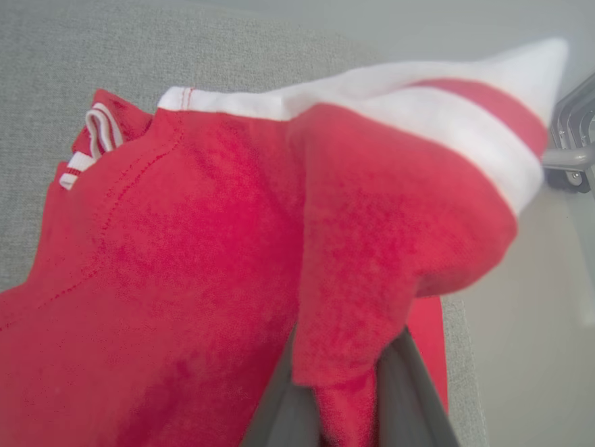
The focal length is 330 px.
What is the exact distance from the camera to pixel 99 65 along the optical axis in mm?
234

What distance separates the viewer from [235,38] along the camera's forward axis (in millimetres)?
272

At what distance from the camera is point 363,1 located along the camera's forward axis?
48.8 centimetres

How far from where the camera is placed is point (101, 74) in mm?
230

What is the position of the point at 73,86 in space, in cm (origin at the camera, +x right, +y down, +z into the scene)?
(-13.3, -8.2, 22.1)

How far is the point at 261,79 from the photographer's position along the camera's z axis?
0.26m

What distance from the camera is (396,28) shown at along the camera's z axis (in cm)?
51.9

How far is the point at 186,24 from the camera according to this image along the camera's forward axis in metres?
0.27

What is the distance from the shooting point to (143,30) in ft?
0.85

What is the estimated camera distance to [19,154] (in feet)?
0.65

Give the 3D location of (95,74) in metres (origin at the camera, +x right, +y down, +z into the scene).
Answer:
(-0.125, -0.093, 0.229)
